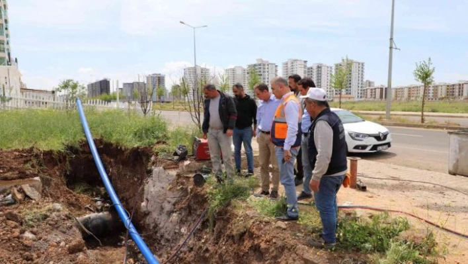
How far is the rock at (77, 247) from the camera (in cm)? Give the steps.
Edge pixels: (67, 246), (85, 246)
Actual span ≈ 27.7 cm
Apparent span = 85 - 67 = 18 px
Focal length ≈ 340 px
Distance = focal length × actual span / apparent span = 340 × 27.7 / 18 = 523.2 cm
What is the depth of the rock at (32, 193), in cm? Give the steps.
Edge pixels: (22, 184), (39, 198)
Actual span ≈ 41.1 cm
Apparent span = √((39 - 22)² + (198 - 184)²) = 22 px
Distance = focal length × actual span / apparent span = 340 × 41.1 / 22 = 635.2 cm
